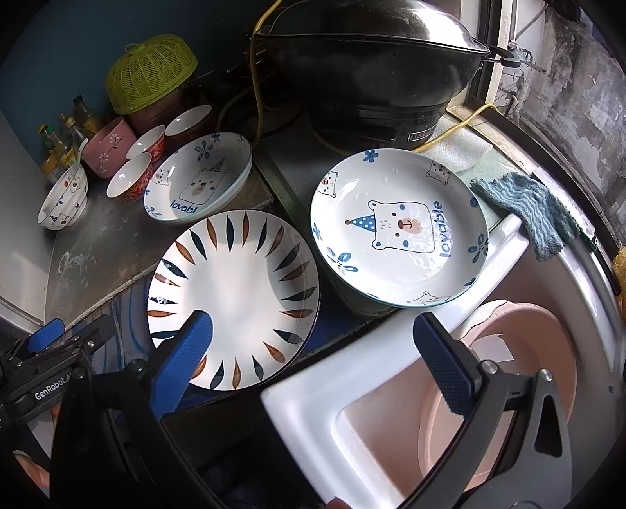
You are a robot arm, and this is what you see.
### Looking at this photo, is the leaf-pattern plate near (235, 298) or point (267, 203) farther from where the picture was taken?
point (267, 203)

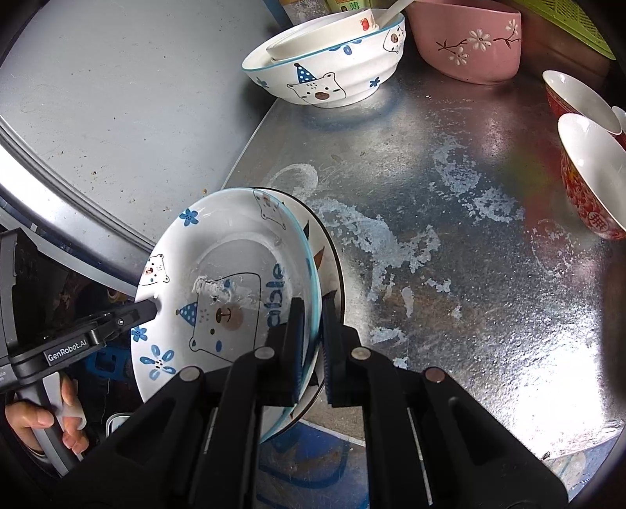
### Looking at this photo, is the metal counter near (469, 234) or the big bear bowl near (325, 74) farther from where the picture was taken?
the big bear bowl

